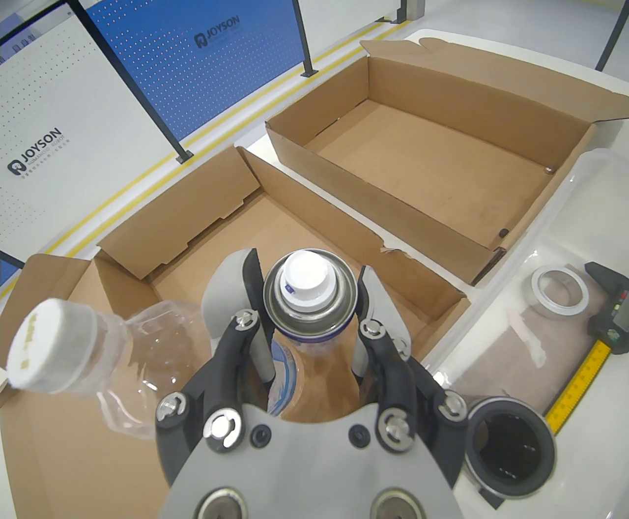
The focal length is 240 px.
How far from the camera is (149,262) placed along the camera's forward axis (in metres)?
0.29

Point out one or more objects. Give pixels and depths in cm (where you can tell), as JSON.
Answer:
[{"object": "clear plastic bottle", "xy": [97, 353]}, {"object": "spray can", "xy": [309, 314], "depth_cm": 10.5}]

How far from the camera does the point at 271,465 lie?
5.4 cm

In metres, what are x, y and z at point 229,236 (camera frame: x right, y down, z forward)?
(-0.109, -0.046, 0.316)

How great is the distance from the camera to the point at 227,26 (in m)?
1.61

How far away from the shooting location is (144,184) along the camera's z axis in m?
1.85

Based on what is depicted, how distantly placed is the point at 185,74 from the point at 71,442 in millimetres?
2278

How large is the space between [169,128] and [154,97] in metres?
0.23

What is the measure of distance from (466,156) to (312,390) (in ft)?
1.13

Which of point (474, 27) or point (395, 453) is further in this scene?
point (474, 27)

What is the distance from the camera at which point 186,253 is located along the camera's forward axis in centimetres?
31.7

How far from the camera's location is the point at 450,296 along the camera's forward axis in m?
0.18

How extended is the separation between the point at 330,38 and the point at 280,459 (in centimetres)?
310.0

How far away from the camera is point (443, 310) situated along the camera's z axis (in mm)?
198

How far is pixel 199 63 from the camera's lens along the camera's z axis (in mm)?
1659

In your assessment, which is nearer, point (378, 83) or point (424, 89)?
point (424, 89)

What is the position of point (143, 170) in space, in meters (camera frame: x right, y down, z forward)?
(-1.363, -0.811, 1.856)

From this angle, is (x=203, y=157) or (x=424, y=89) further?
(x=203, y=157)
